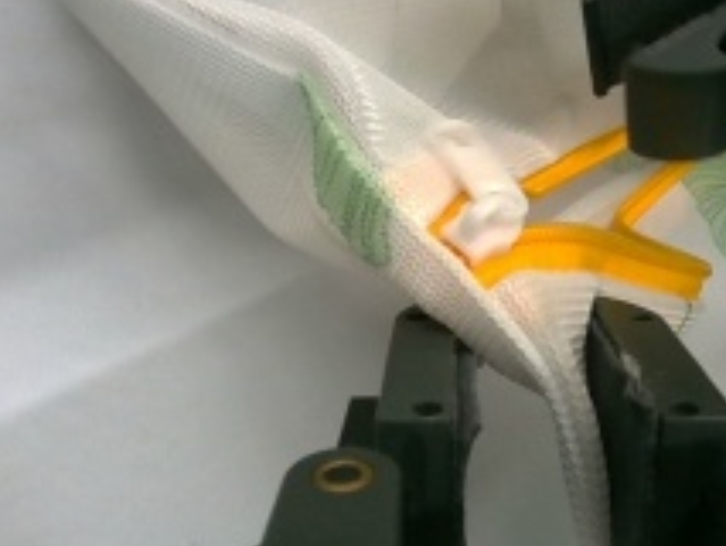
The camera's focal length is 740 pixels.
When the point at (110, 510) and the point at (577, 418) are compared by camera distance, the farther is the point at (110, 510).
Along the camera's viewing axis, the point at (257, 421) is 12.8 cm out.
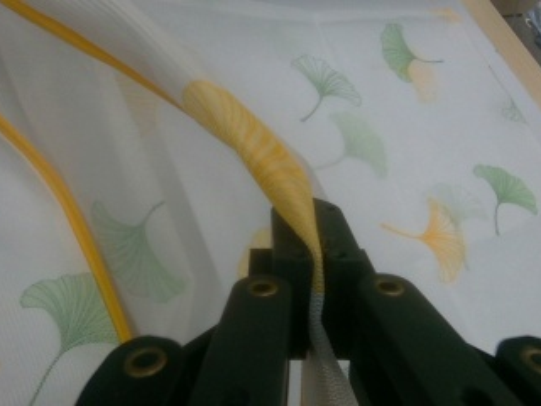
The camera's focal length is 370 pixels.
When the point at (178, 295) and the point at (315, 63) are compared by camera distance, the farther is the point at (315, 63).
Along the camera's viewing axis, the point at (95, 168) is 17.4 cm out.
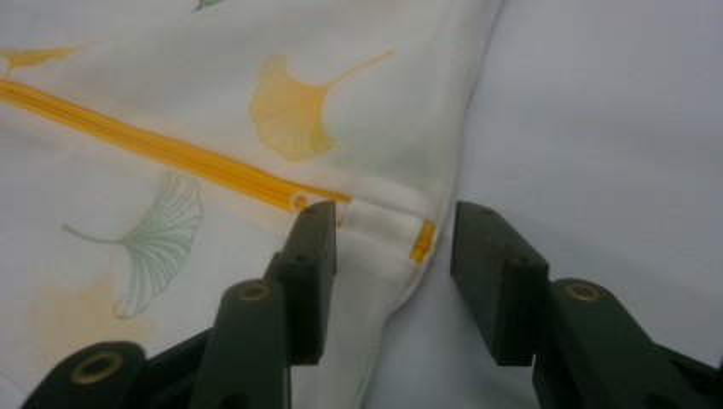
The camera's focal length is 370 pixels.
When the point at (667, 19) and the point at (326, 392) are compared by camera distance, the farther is the point at (667, 19).
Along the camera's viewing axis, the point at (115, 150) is 15.8 cm out.
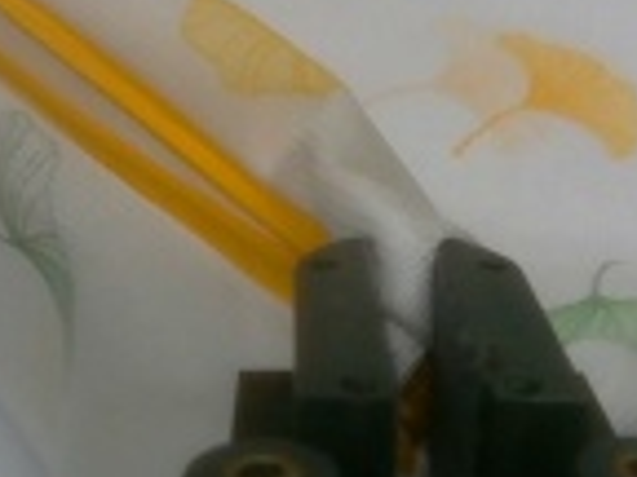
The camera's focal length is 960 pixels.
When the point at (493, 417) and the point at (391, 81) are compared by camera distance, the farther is the point at (391, 81).
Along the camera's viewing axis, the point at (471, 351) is 8.7 cm out.
